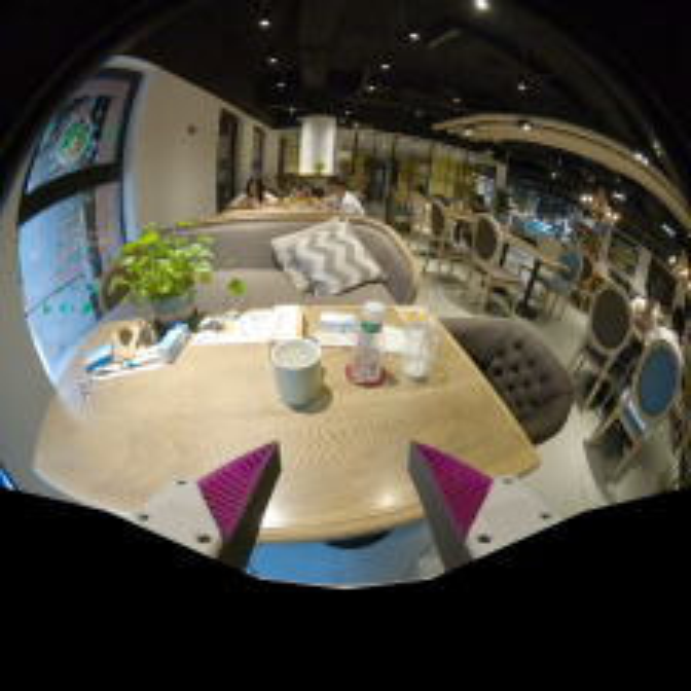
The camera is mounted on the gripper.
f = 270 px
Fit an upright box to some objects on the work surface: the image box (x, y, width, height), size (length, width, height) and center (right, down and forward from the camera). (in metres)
1. white ceramic mug: [271, 339, 50, 68], [0.087, 0.083, 0.097], [-0.088, 0.053, 0.483] m

